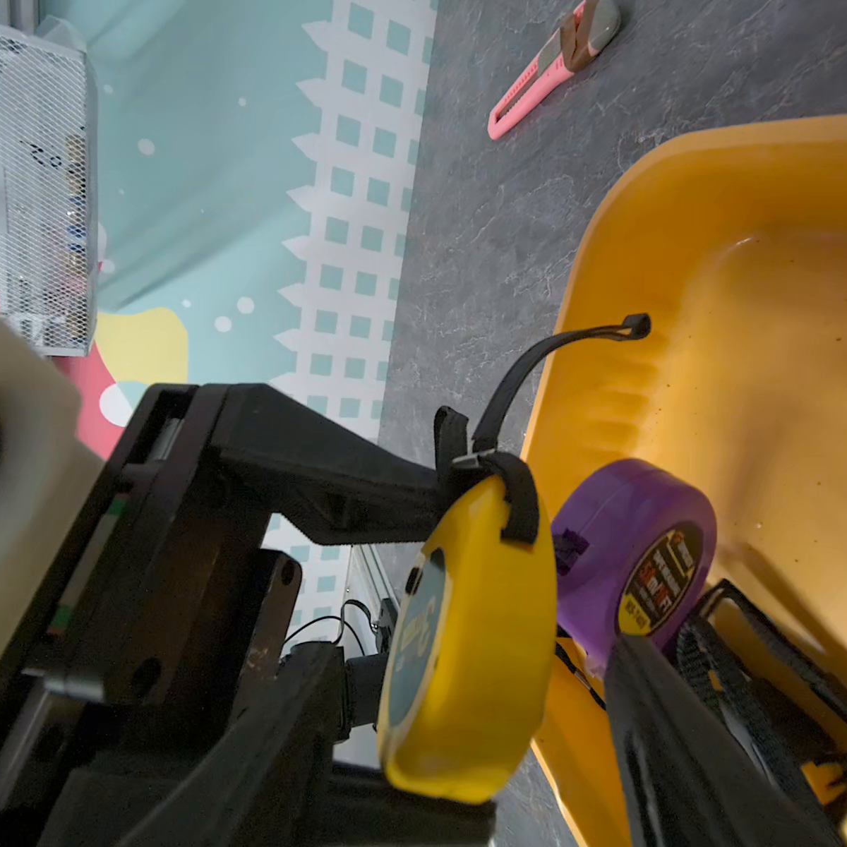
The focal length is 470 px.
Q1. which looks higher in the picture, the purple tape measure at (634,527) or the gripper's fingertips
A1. The purple tape measure at (634,527).

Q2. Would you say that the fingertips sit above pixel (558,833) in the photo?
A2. Yes.

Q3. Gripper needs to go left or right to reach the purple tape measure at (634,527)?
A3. Right.

